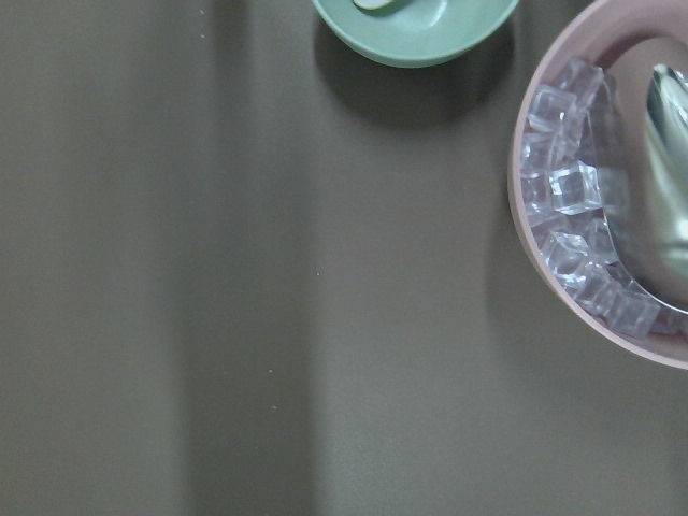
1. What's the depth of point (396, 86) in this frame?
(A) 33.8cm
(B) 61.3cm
A
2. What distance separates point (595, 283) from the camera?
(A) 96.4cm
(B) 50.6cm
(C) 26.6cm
C
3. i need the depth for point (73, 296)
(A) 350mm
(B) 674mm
A
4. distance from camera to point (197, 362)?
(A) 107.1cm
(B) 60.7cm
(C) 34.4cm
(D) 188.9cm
C
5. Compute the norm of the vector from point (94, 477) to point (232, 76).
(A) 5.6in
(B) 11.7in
B
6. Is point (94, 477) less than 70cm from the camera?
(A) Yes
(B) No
A
